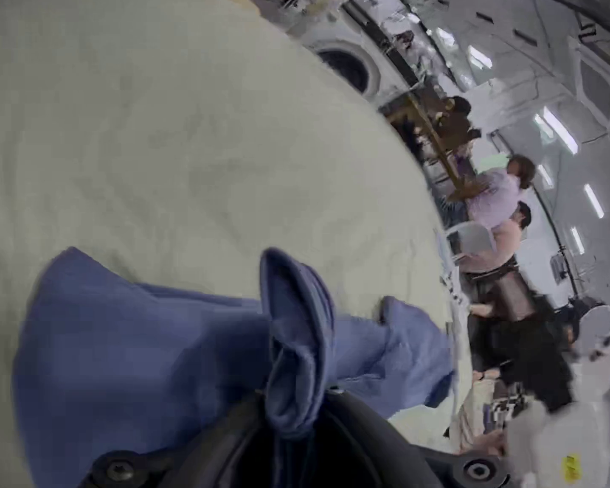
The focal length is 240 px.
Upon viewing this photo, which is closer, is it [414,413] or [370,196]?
[414,413]

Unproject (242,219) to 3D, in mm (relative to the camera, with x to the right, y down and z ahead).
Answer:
(-49, -20, 186)

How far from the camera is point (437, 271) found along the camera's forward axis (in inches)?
24.00

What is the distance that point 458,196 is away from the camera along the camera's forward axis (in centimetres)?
138.9

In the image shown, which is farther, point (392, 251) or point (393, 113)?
point (393, 113)

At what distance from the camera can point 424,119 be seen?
117.7 cm

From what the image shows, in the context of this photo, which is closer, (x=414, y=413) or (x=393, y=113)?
(x=414, y=413)

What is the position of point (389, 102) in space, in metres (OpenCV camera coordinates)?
(0.476, -0.807, 1.177)

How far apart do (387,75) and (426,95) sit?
1.927 ft

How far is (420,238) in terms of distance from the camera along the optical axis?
56.2 centimetres

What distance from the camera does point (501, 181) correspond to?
1.140 meters

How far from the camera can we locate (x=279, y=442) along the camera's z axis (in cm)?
6.6

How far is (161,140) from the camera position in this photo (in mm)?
154

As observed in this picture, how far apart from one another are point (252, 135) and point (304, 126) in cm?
12.4

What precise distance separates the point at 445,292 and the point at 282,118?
0.615 m

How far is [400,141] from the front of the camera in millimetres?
1027

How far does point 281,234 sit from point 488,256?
1.918 meters

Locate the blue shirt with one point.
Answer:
[135,351]
